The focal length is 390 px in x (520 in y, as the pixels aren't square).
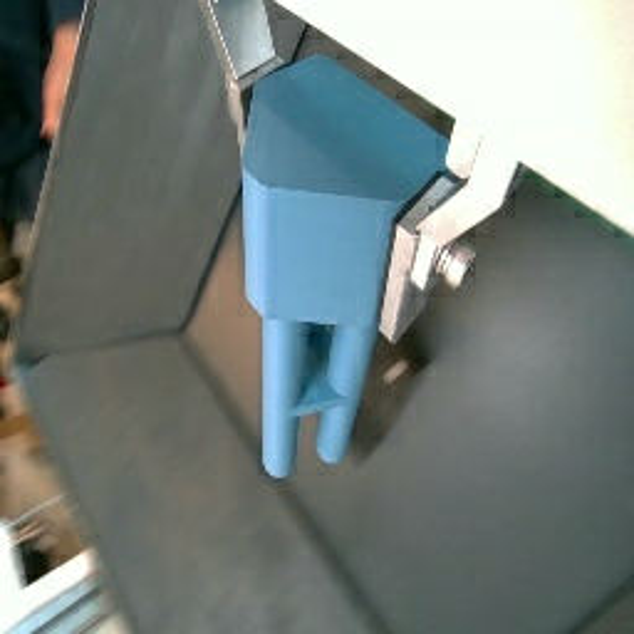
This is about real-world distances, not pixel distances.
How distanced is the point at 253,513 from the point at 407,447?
20.3 cm

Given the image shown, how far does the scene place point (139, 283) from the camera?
1.770ft

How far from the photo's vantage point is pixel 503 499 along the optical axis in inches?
14.43

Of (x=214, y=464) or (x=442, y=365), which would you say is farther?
(x=214, y=464)

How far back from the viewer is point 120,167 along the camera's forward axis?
477 mm

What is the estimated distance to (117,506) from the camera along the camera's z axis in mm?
484

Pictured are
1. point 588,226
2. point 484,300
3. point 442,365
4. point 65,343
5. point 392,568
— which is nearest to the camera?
point 588,226

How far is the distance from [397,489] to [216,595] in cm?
23.0

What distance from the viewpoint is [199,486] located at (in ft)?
1.62

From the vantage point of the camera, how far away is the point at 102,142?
46.5 cm

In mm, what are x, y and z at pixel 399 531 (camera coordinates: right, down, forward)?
(99, 177, 423)

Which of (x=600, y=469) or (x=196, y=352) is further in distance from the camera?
(x=196, y=352)

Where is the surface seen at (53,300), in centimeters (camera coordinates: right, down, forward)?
(-36.2, -1.7, 54.0)

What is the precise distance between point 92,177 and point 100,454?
0.887 ft

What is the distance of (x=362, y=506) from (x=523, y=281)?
25.0cm

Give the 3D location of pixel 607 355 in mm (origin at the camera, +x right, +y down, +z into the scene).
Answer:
(249, 24, 320)

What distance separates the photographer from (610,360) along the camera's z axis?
31.9 cm

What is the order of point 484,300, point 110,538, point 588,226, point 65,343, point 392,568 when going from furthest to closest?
point 65,343, point 110,538, point 392,568, point 484,300, point 588,226

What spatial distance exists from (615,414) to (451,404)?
131 mm

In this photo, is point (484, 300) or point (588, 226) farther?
point (484, 300)

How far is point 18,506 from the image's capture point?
105.7 cm

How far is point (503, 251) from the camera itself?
355mm

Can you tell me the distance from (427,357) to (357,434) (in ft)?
0.31
